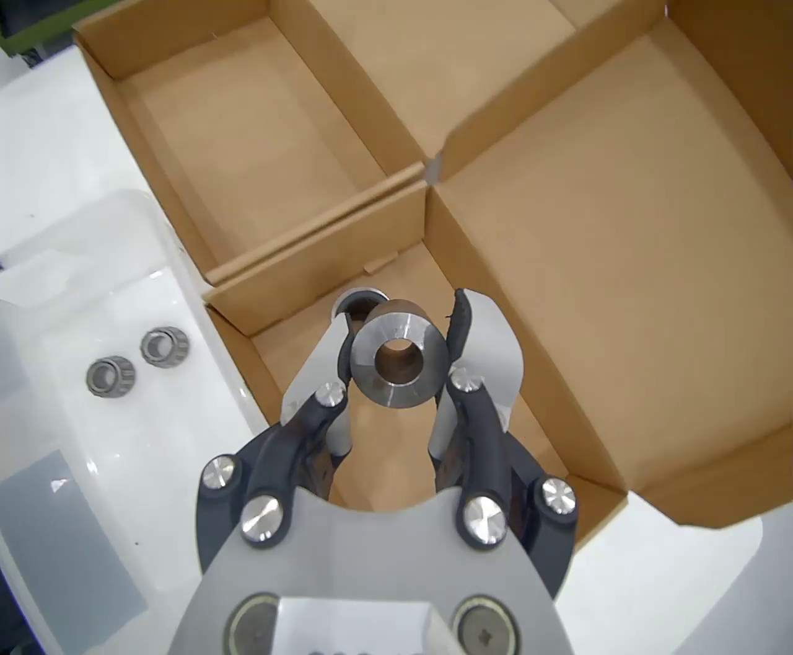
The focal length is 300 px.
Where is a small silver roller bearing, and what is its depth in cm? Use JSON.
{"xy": [163, 347], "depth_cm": 27.3}
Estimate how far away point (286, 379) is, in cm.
28.1
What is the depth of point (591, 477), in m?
0.264
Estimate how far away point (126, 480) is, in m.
0.254
